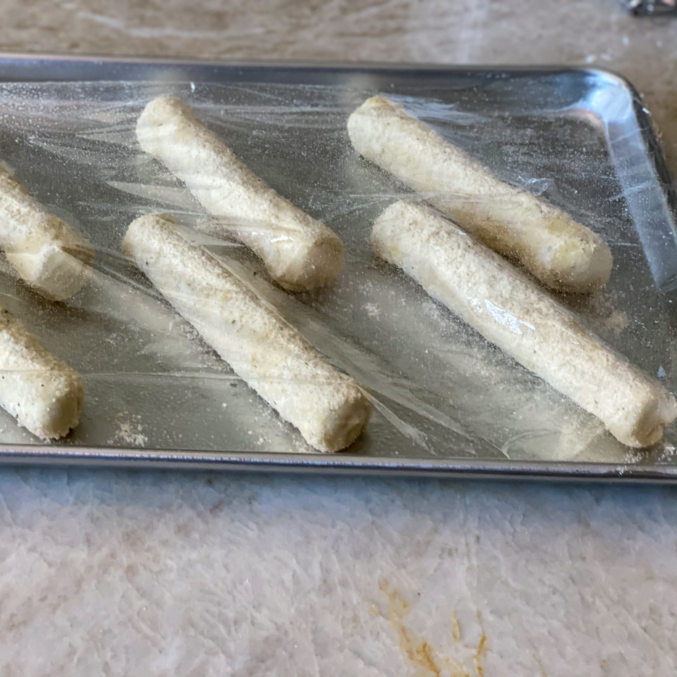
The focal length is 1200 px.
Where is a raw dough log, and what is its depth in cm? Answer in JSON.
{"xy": [481, 199], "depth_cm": 64.9}
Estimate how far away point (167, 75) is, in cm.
78.2
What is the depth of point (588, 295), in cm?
64.3
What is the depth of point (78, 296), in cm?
61.5
